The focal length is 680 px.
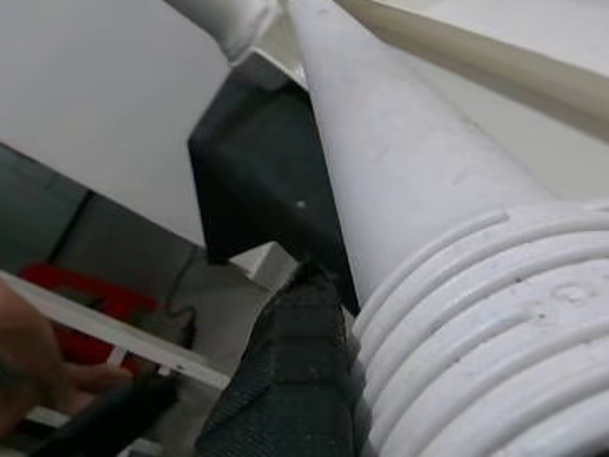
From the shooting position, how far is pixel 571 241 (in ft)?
0.223

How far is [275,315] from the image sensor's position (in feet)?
0.270

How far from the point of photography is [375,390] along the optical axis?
0.228ft

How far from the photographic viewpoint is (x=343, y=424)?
0.216 ft

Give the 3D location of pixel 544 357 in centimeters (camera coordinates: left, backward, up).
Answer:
(-2.3, -6.5, -1.2)

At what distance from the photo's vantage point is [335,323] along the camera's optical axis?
7.9cm

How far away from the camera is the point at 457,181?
100mm

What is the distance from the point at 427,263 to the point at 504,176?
0.028 meters

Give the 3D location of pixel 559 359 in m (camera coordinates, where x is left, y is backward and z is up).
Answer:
(-0.025, -0.065, -0.012)

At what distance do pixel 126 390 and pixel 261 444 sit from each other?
242mm

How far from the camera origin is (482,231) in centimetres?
7.4

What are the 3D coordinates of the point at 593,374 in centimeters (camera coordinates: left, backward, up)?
(-2.7, -6.4, -1.4)

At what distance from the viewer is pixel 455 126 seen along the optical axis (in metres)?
0.119

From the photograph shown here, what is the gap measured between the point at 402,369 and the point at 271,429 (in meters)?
0.014

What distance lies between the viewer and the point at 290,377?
0.230 feet

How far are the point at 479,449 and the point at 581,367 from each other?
1.3cm
